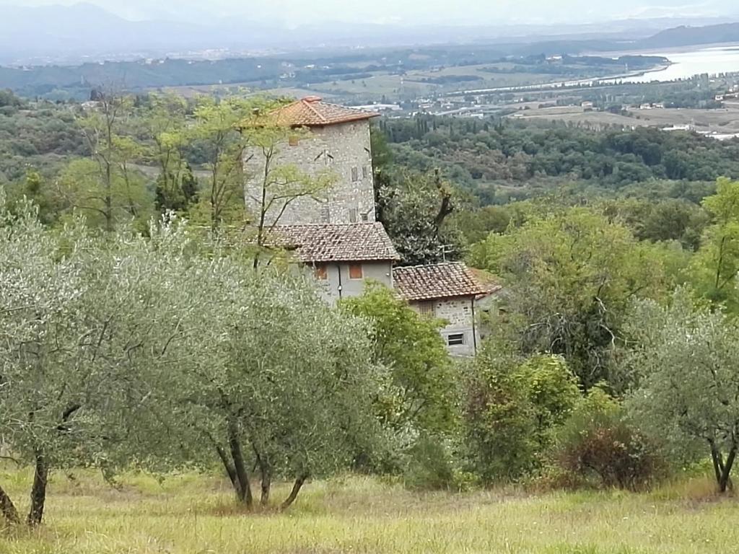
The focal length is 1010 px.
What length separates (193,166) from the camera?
51.3 meters

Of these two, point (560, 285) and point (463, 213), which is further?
point (463, 213)

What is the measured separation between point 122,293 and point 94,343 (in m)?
0.63

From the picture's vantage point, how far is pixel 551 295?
3219 cm

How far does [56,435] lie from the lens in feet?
33.5

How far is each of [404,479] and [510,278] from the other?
15.5 m

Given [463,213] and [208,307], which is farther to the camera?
[463,213]

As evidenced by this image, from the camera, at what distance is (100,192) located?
119ft

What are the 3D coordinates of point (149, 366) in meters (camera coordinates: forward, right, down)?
(11.20, -2.43, 0.99)

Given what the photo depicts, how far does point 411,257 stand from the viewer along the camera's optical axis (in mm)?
44031

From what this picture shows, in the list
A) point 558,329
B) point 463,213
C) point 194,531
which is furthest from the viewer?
point 463,213

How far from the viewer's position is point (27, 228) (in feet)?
38.5

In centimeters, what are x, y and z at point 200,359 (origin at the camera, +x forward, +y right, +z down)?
(1191, -198, 97)

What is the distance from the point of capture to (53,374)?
10.3 meters

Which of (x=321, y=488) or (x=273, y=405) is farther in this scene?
(x=321, y=488)

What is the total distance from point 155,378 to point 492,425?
35.0 ft

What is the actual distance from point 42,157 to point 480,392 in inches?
2010

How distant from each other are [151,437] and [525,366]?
39.3ft

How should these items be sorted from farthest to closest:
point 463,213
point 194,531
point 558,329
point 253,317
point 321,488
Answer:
point 463,213, point 558,329, point 321,488, point 253,317, point 194,531

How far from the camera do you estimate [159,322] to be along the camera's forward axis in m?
11.2

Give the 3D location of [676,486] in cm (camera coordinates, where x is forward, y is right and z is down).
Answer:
(1877, 568, 388)

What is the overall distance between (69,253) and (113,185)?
24089 millimetres

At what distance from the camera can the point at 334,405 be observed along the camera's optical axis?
586 inches
